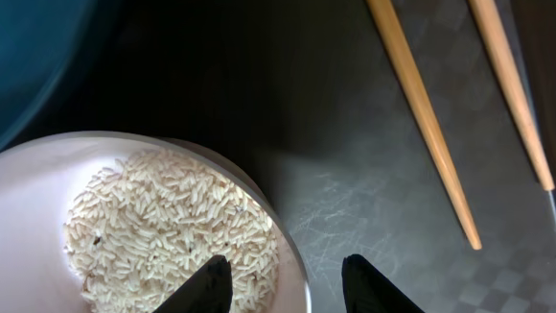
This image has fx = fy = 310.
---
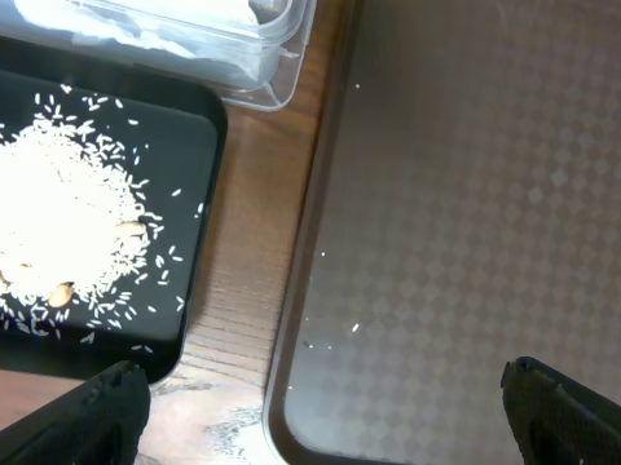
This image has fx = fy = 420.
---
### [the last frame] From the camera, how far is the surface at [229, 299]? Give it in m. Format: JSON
{"answer_m": 0.294}

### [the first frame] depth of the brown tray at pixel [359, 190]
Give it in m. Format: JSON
{"answer_m": 0.140}

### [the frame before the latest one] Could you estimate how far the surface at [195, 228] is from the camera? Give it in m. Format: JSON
{"answer_m": 0.129}

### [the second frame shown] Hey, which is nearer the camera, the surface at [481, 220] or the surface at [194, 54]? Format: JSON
{"answer": "surface at [194, 54]"}

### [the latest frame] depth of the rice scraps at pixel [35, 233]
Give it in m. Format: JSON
{"answer_m": 0.279}

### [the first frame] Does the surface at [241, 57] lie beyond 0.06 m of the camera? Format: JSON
{"answer": true}

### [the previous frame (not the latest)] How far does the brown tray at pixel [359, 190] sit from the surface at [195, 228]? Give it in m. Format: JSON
{"answer_m": 0.073}

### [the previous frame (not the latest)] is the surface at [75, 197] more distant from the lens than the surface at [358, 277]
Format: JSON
{"answer": true}

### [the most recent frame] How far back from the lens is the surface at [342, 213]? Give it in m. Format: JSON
{"answer_m": 0.304}

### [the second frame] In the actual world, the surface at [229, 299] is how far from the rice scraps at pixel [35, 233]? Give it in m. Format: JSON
{"answer_m": 0.133}

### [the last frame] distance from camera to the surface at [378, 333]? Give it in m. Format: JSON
{"answer_m": 0.305}

